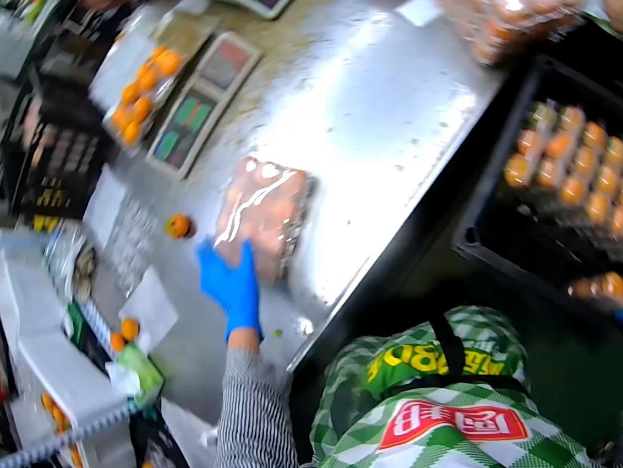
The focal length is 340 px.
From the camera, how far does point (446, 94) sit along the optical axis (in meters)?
0.525

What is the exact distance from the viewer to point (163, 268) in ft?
2.487

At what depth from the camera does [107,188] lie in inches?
34.50

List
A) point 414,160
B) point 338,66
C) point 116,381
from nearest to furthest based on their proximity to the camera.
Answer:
point 414,160 < point 338,66 < point 116,381

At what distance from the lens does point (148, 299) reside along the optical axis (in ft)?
2.552

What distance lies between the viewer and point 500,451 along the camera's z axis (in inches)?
6.40

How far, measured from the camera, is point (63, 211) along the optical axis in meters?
0.978

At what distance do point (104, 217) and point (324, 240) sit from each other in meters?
0.713

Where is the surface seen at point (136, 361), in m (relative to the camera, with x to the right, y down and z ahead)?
(-0.469, 0.317, 0.749)

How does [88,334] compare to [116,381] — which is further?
[88,334]

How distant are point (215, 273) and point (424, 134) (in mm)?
411

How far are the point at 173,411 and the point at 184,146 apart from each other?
66.2 centimetres

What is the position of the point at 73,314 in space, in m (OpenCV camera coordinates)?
(-0.815, 0.250, 0.903)

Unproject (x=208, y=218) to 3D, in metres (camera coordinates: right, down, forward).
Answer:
(-0.226, -0.035, 0.712)

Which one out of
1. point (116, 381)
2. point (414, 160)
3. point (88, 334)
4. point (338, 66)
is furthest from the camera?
point (88, 334)

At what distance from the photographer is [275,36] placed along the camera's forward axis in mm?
663

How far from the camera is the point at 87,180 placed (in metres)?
0.867

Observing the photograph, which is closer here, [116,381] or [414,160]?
[414,160]

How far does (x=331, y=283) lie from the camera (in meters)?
0.589

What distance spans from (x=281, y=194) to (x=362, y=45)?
33.6cm

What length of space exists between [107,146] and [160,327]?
0.553 m

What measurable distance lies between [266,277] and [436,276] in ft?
4.249

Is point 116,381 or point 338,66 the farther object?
point 116,381
